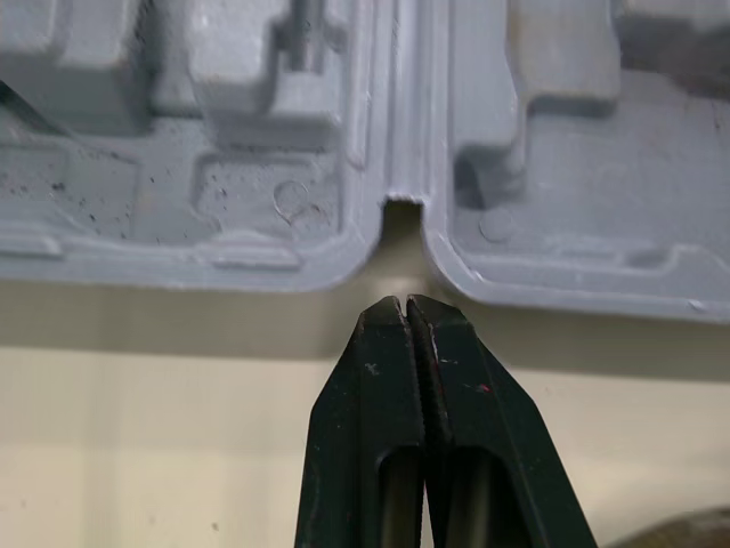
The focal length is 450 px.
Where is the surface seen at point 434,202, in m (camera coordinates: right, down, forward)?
(0.012, -0.014, 0.086)

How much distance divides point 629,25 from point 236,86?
92 mm

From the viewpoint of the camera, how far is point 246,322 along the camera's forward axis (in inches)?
3.98

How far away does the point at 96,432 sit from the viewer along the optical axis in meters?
0.098

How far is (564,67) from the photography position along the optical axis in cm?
10.4

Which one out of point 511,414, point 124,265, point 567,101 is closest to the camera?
point 511,414

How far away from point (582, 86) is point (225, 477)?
0.396 ft

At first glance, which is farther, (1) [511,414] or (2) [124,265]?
(2) [124,265]

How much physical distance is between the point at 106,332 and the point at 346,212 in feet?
0.204

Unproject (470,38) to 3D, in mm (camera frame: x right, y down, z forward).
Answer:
(21, -49, 92)

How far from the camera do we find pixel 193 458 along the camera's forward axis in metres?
0.099

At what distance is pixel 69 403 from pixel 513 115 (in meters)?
0.116

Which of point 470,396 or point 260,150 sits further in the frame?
point 260,150

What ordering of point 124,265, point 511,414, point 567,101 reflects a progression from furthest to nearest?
1. point 567,101
2. point 124,265
3. point 511,414

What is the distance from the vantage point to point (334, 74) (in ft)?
0.316

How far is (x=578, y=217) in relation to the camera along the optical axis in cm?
10.7

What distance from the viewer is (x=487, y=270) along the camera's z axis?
0.277ft

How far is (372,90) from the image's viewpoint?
0.088 m

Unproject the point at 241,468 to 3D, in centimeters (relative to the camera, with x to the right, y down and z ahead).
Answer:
(-2.9, 4.3, 9.9)

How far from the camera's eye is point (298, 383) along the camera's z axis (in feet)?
0.332

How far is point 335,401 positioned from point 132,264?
0.163 ft

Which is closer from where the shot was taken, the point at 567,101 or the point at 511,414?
the point at 511,414

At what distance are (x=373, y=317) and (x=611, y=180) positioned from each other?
0.073 m
